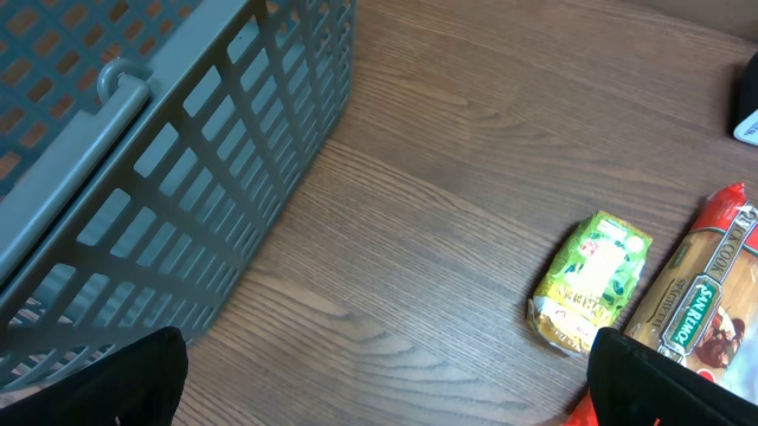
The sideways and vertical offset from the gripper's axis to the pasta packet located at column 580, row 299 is 7.1 in to the right and 5.9 in down.
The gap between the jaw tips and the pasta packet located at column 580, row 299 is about 12.3 in.
